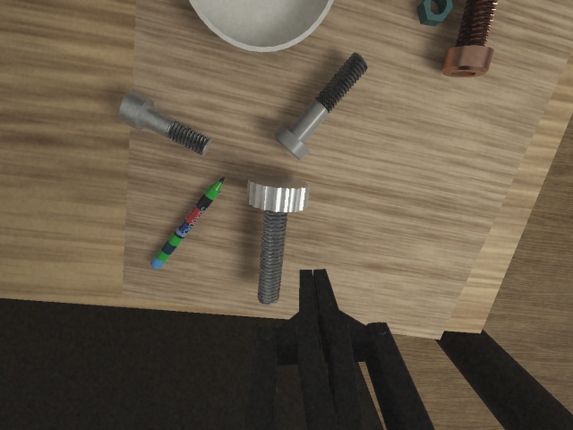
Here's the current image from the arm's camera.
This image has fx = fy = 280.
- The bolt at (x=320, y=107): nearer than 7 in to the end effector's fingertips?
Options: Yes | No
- Yes
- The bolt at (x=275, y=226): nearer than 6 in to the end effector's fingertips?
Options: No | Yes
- Yes
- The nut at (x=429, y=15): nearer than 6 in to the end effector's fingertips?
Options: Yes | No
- No
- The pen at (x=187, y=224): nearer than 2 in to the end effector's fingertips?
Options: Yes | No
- No
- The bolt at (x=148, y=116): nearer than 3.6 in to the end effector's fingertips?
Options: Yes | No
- No
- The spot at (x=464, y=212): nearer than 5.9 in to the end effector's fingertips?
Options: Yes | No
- No
